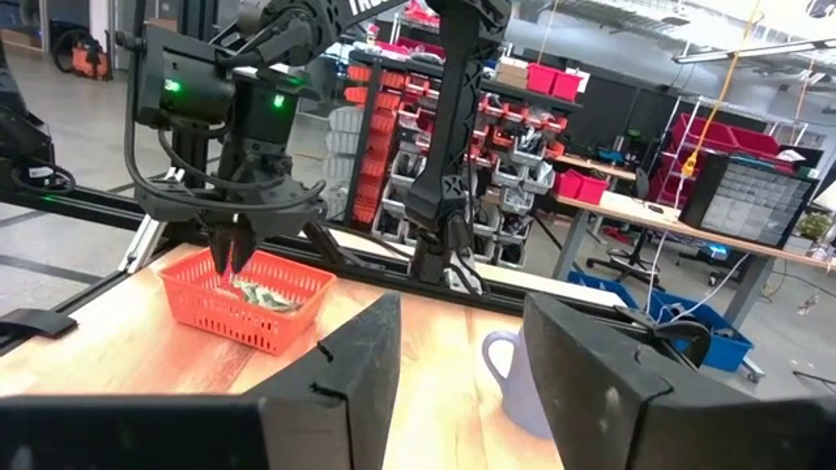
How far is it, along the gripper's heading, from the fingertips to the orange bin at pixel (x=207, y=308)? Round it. Roughly 27 cm.
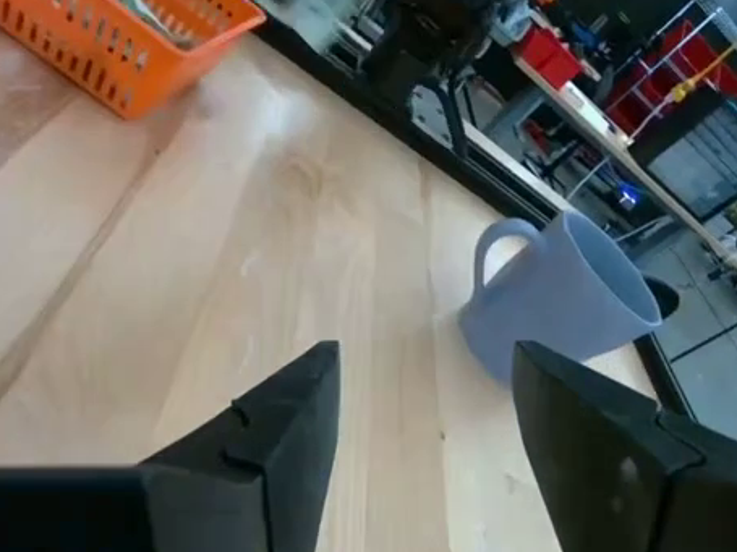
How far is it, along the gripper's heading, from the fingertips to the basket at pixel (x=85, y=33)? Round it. Roughly 17 cm.
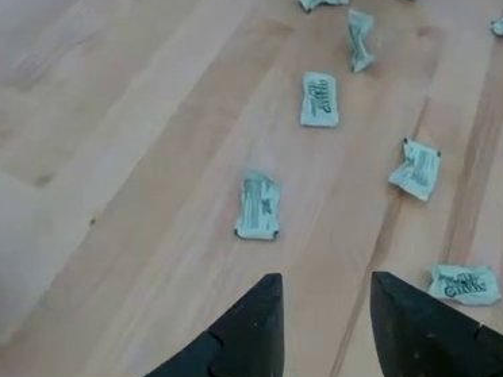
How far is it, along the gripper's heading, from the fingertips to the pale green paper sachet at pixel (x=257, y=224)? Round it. Roughly 20 cm.
